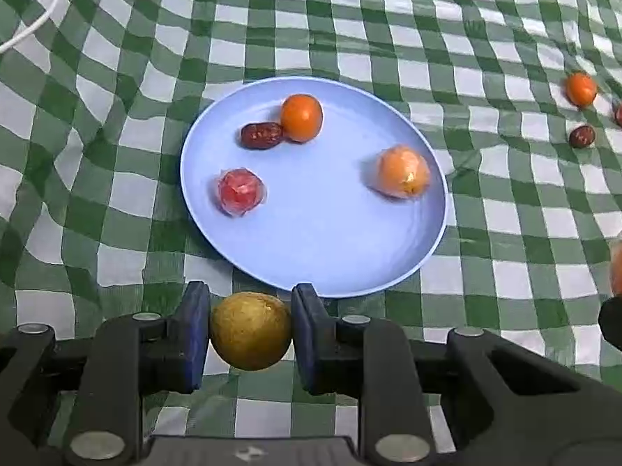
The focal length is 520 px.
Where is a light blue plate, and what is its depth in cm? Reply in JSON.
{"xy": [325, 255], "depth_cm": 35.2}
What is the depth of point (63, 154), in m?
0.312
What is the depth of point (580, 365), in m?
0.300
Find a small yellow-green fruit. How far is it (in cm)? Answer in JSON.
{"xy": [252, 329], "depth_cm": 12.2}
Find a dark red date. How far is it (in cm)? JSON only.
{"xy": [262, 136], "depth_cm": 39.4}
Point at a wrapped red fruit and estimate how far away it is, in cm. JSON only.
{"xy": [239, 192], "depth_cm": 34.7}
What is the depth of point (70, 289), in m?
0.271
